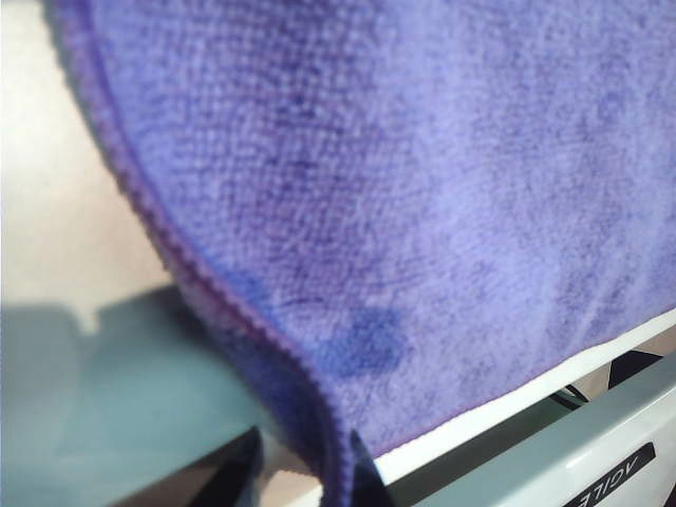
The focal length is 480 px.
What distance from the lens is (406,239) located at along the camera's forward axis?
0.091 metres

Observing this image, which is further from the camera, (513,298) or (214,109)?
(513,298)

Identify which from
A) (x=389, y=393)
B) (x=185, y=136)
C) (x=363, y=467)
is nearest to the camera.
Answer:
(x=185, y=136)

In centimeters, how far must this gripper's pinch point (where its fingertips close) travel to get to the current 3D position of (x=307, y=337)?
2.3

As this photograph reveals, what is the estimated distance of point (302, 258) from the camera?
81 millimetres

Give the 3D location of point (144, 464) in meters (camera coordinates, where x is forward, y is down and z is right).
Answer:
(0.091, 0.040, -0.038)

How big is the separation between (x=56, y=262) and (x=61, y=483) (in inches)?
1.70

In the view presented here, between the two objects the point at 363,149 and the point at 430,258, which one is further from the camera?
the point at 430,258

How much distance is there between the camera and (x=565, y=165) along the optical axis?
12.4cm

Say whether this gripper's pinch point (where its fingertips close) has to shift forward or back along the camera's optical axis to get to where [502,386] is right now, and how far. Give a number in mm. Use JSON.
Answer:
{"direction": "forward", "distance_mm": 50}

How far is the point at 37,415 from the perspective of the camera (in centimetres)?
7.5

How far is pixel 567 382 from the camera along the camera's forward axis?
187 millimetres

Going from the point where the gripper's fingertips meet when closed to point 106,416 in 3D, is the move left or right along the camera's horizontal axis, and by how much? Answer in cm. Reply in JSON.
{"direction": "left", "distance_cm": 3.2}

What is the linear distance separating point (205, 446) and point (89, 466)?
21mm

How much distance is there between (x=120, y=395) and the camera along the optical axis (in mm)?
81

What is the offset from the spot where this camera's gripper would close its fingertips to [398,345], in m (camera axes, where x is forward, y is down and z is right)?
(0.010, -0.018, 0.021)

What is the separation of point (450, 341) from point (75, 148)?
88mm

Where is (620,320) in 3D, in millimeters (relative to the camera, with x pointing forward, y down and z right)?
(180, 25, 102)

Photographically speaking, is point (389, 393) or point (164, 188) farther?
point (389, 393)

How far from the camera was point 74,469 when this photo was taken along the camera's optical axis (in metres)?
0.083

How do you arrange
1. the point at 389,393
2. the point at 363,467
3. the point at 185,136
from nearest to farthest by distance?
the point at 185,136
the point at 363,467
the point at 389,393

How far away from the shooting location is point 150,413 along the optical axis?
0.283 feet

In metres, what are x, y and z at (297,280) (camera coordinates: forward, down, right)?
(0.083, 0.004, -0.009)

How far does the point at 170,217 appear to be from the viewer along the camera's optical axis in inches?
2.64

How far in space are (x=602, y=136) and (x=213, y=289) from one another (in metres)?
0.110

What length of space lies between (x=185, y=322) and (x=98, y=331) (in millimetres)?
12

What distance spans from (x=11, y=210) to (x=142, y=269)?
18 millimetres
